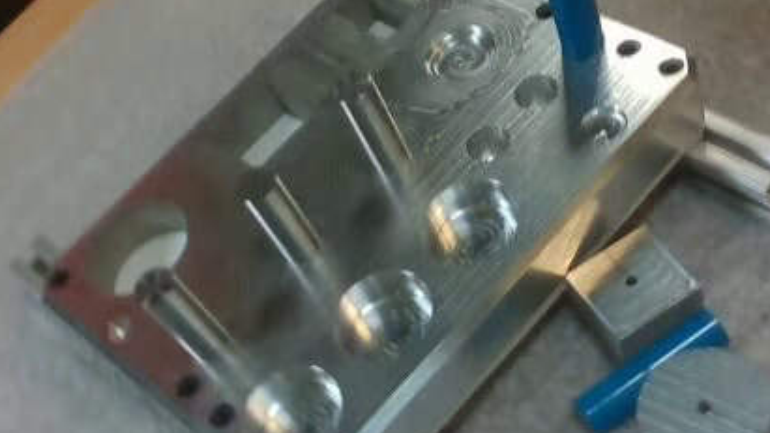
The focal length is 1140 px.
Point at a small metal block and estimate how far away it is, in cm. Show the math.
Pixel: (634, 293)
Edge pixels: (589, 323), (677, 261)
Span in the image = √((677 − 589)² + (323 − 261)²) = 108 px
Physical span ≈ 4.3 cm
Distance = focal length × physical span ÷ span in the image = 1140 × 4.3 ÷ 108 = 45.4 cm
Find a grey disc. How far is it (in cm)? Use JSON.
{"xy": [703, 413], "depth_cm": 41.8}
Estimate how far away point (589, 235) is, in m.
0.461
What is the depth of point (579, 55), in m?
0.478
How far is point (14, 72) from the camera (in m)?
0.679
